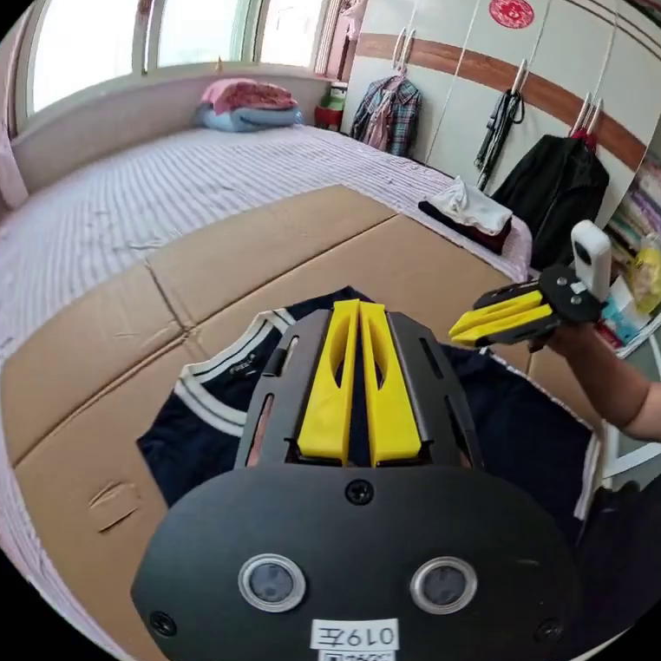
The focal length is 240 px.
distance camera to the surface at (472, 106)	141.9 cm
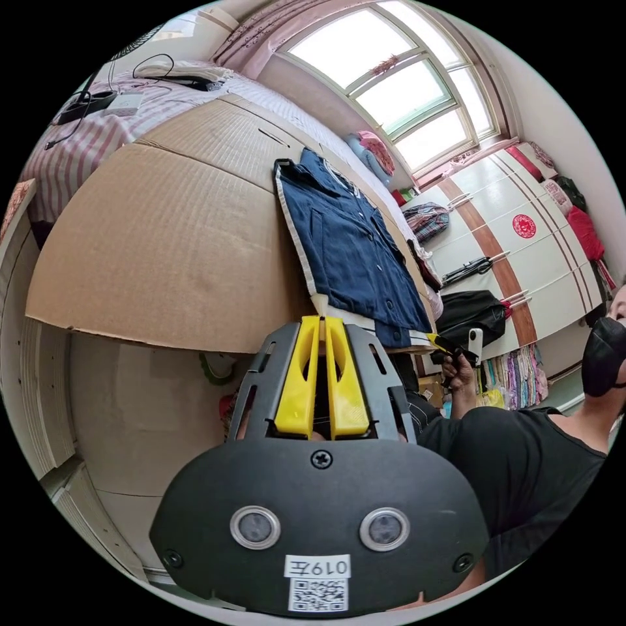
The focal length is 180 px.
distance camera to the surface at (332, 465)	4.5 cm
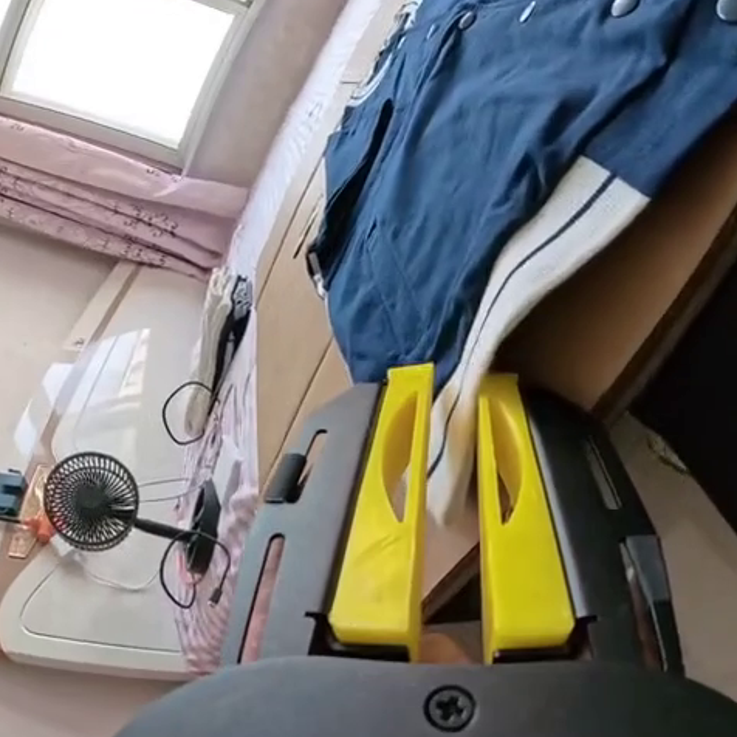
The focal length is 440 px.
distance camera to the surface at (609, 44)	20.1 cm
